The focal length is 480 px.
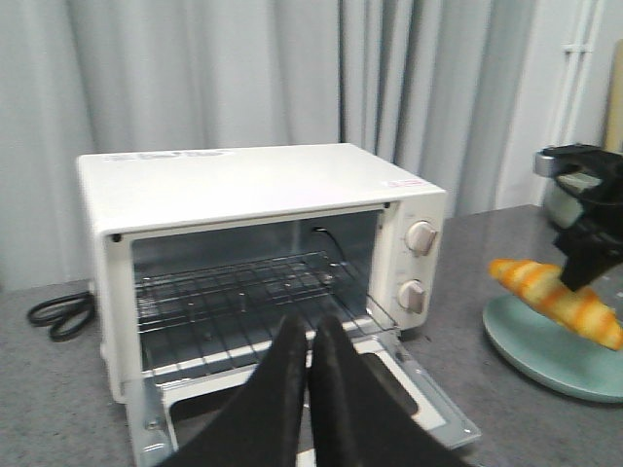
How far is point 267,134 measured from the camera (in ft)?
2.348

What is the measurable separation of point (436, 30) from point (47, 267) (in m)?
0.698

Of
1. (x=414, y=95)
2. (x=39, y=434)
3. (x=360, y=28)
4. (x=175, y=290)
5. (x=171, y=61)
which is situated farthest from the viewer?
(x=414, y=95)

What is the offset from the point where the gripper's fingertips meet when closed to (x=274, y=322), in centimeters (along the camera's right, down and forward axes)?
(-4.3, 9.0, 42.8)

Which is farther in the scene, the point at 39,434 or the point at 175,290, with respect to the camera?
the point at 175,290

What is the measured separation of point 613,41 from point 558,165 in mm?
711

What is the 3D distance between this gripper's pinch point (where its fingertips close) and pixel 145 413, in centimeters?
35.5

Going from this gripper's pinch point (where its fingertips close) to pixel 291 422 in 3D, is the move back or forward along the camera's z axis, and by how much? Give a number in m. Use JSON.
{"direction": "back", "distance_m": 0.046}

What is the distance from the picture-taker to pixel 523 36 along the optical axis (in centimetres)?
90.7

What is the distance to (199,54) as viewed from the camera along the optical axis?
0.670 meters

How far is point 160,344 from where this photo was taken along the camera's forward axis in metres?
0.488

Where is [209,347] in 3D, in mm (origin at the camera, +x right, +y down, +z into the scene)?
(-104, 136, 490)

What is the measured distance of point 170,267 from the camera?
2.031ft

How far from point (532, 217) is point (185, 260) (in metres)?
0.717

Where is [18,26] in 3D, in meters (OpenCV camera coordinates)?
(-0.326, -0.208, 0.538)

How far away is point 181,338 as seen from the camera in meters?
0.502

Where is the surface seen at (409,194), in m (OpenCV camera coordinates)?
(0.101, -0.021, 0.498)

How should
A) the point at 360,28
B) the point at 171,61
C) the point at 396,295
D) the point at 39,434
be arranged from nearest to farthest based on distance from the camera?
the point at 39,434
the point at 396,295
the point at 171,61
the point at 360,28

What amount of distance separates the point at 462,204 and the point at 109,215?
79.0cm

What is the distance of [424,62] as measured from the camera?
32.46 inches

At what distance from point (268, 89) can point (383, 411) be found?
2.144 feet

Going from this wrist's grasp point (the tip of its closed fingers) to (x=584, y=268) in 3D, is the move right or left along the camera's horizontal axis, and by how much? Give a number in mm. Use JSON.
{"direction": "right", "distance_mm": 262}

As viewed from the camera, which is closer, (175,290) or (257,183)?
(257,183)

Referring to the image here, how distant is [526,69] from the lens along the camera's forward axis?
0.960 metres

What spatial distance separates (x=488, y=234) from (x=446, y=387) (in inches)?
17.22

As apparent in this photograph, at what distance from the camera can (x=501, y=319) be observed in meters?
0.626

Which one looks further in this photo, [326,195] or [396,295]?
[396,295]
